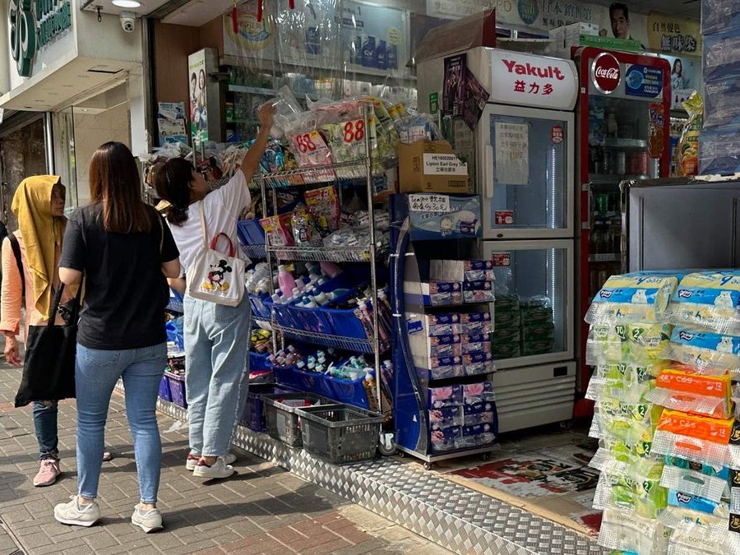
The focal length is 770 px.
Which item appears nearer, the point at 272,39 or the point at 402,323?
the point at 402,323

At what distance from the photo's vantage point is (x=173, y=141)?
683 cm

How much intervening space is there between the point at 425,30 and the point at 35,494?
5.19 metres

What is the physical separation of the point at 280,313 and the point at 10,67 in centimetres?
610

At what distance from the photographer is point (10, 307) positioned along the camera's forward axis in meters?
4.70

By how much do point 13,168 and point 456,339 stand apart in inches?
512

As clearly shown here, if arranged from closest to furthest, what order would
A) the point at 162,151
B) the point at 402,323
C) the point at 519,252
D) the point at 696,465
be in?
the point at 696,465
the point at 402,323
the point at 519,252
the point at 162,151

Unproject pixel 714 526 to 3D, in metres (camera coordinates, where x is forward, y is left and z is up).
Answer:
(2.45, -1.10, -0.80)

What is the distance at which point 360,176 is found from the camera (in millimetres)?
4616

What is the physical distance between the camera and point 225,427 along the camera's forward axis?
15.1 feet

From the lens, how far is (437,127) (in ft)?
15.2

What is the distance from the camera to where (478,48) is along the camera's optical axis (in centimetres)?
475

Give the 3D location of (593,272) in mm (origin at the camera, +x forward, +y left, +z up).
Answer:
(5455, -1589, 35)

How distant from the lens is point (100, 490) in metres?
4.61

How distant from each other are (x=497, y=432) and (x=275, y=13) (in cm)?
398

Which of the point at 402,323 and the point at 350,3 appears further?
the point at 350,3

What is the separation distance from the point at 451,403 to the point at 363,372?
0.61 meters

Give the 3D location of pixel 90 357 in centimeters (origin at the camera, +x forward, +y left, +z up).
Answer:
(378, 135, -39)

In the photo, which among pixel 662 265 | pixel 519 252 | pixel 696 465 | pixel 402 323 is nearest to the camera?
pixel 696 465

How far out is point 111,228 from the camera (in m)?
3.71

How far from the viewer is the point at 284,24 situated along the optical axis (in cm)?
643

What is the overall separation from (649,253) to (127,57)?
5239 mm

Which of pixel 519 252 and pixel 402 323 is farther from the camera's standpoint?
pixel 519 252
